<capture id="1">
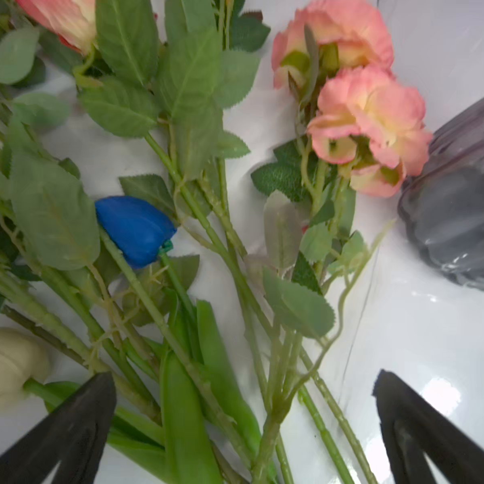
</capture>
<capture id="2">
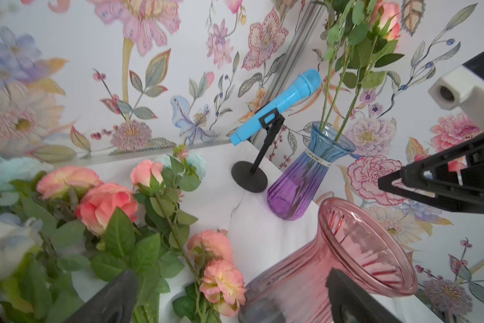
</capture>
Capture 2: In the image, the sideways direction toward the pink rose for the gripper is left.
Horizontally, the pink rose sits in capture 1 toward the right.
